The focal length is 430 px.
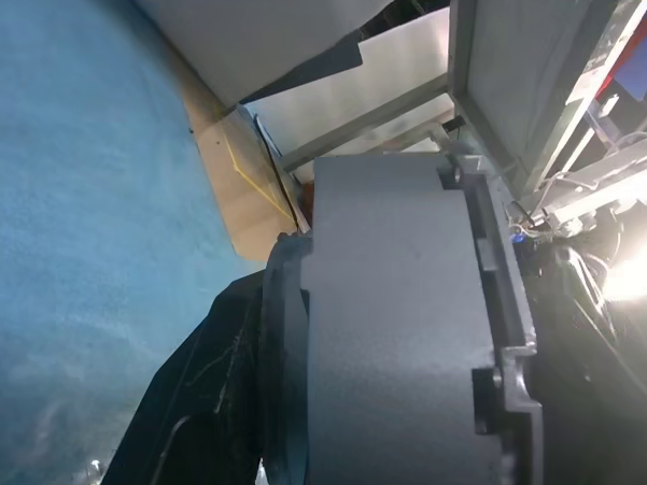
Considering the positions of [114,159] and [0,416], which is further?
[114,159]

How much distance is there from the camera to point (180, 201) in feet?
1.108

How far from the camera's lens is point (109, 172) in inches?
10.07

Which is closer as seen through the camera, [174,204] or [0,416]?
[0,416]

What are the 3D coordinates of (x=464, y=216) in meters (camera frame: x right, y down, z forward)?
(0.023, -0.004, 0.069)

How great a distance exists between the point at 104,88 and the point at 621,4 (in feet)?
1.615

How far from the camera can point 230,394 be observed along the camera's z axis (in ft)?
0.206

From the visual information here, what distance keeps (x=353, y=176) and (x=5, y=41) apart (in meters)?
0.250

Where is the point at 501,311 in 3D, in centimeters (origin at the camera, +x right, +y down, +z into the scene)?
(2.7, 1.1, 6.3)

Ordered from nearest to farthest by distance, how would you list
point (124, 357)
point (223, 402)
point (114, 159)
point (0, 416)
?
point (223, 402) → point (0, 416) → point (124, 357) → point (114, 159)

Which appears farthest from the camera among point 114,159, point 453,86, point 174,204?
point 453,86

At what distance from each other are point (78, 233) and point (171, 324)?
0.071m

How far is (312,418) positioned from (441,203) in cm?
3.9

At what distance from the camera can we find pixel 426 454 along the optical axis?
5.5 cm

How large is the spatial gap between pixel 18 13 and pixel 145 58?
0.627 feet

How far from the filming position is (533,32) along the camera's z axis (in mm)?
574

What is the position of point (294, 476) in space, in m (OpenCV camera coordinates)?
(-0.005, 0.039, 0.069)

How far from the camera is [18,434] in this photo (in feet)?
0.428

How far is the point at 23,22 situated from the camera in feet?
0.821

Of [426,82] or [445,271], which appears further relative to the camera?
[426,82]

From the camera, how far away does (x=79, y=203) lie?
8.41 inches

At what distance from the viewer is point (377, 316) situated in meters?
0.060

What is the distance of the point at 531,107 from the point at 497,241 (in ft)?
2.279
